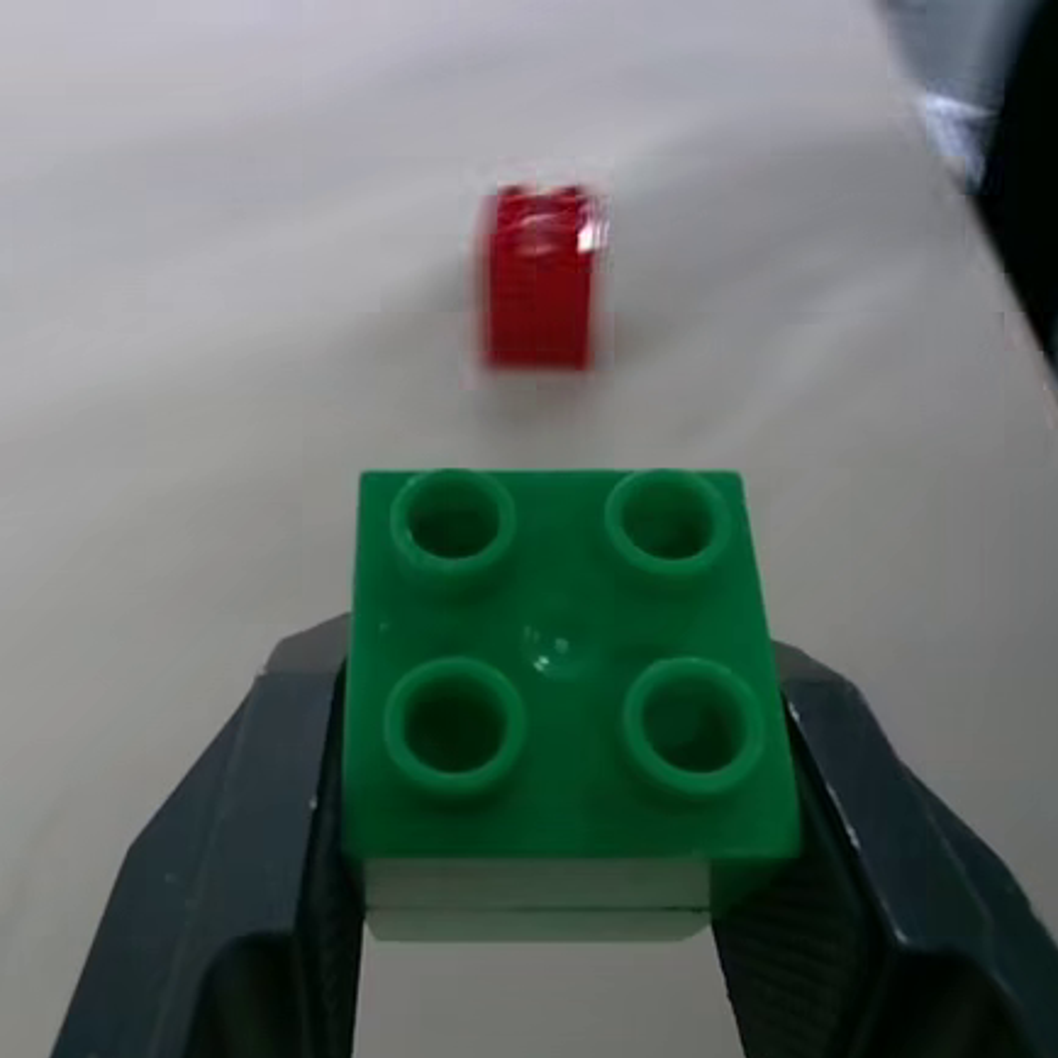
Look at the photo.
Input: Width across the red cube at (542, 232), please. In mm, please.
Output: 29mm
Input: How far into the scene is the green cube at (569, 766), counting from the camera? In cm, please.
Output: 6.9cm
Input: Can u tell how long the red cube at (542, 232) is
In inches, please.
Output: 1.9in
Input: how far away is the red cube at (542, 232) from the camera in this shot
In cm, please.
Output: 25.4cm
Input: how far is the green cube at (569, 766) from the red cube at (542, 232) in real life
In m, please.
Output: 0.214m
